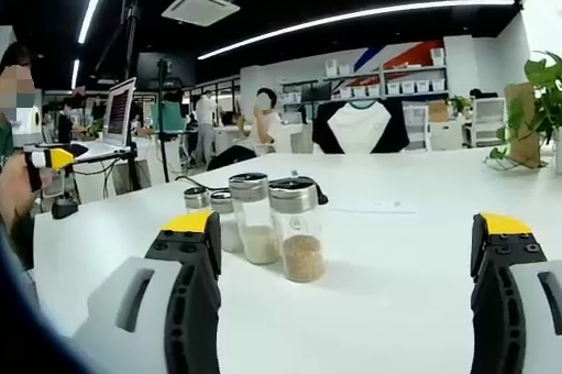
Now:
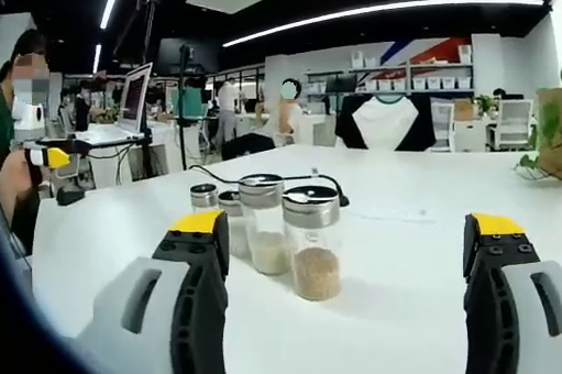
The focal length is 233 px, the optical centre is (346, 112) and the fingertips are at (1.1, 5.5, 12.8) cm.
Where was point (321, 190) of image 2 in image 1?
[301, 184]
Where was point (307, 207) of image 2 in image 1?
[289, 193]
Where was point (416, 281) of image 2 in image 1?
[395, 260]
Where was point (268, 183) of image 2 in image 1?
[254, 180]
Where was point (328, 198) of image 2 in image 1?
[306, 186]
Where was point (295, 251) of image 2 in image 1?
[282, 239]
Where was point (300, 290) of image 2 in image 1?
[288, 273]
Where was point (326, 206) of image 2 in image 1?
[305, 191]
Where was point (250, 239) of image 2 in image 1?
[241, 232]
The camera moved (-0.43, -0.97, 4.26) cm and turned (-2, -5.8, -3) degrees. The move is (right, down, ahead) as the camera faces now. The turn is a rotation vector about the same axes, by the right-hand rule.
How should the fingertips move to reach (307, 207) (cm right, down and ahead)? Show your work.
In image 1: (289, 193)
Lens distortion: small
Without the rotation = (289, 193) rotated by (2, 5.8, 3) degrees = (310, 180)
Disparity in y = 180 - 207 = -27 px
Pixels from centre = 180 - 112 = 68 px
Depth = (focal length * move down - pixels from centre * move ahead) / disparity = (233 * (-0.97) - 68 * 4.26) / (-27) = (-226.01 - 289.68) / (-27) = -515.69 / (-27) = 19.1 cm
Right of the camera: about -3.4 cm
Down from the camera: about 8.4 cm
Offset = (right, down, depth) - fingertips = (-3.4, 8.4, 19.1) - (1.1, 5.5, 12.8) = (-4.5, 2.9, 6.3) cm
Between the fingers? no
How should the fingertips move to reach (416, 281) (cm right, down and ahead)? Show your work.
In image 1: (395, 260)
Lens distortion: too large to triangulate
Depth by eye: about 21.4 cm
Right of the camera: about 8.4 cm
Down from the camera: about 20.1 cm
Offset = (right, down, depth) - fingertips = (8.4, 20.1, 21.4) - (1.1, 5.5, 12.8) = (7.3, 14.6, 8.6) cm
Between the fingers? no
